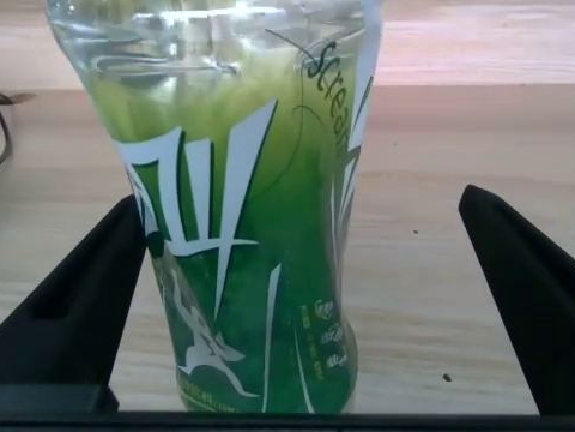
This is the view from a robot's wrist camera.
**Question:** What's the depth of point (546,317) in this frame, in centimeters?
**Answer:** ~8.3 centimeters.

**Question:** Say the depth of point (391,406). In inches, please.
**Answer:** ~6.7 inches.

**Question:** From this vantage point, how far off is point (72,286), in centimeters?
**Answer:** ~8.2 centimeters.

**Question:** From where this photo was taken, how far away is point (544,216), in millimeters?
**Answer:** ~264 millimeters.

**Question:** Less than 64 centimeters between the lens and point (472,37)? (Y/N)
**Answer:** Y.

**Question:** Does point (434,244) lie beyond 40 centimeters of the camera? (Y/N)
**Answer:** N.

